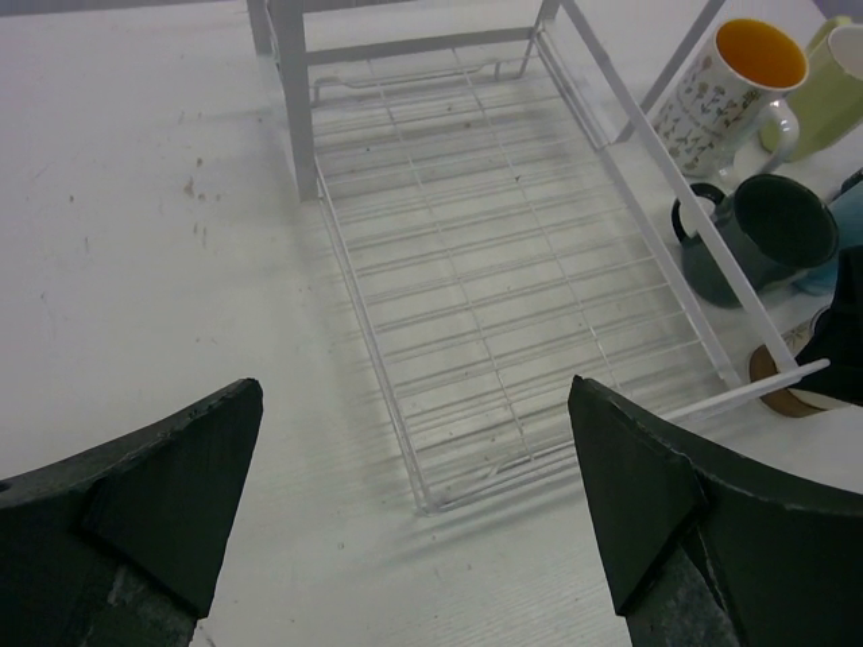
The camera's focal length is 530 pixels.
Q1. Relative to the dish rack located at (x=507, y=266), is the gripper on the right or the left in this photo?
A1. Left.

Q2. Moving the mug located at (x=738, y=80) toward the dish rack located at (x=507, y=266): is that a move to the left or to the right in this view?
A2. Left.

Q3. Is the mug down or up from the dish rack located at (x=507, y=266), going by the image?
A3. Up.

Q4. would the gripper's fingertips end up beyond the dish rack located at (x=507, y=266) after going 70 cm forward?
A4. Yes.

